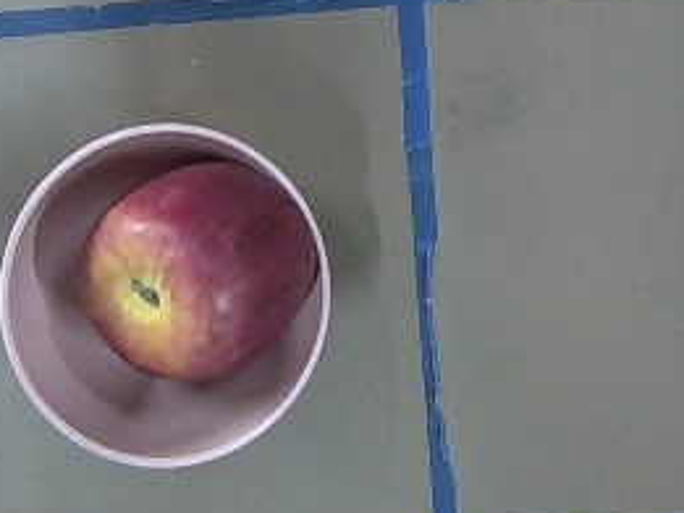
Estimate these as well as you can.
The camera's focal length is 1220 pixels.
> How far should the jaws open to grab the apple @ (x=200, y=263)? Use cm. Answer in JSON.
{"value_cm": 8.6}
